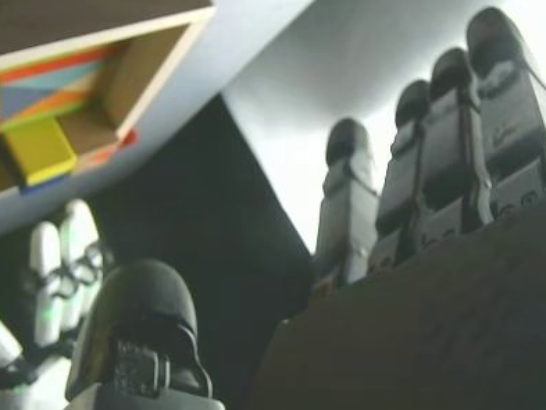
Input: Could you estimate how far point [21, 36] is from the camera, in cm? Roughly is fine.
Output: 16 centimetres
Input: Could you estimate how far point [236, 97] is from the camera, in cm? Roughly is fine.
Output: 65 centimetres
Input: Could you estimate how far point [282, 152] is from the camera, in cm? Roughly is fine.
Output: 65 centimetres
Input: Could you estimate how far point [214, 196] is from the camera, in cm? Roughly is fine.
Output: 79 centimetres
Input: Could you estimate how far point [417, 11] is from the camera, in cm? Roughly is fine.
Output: 43 centimetres
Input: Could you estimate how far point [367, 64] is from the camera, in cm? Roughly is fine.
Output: 50 centimetres
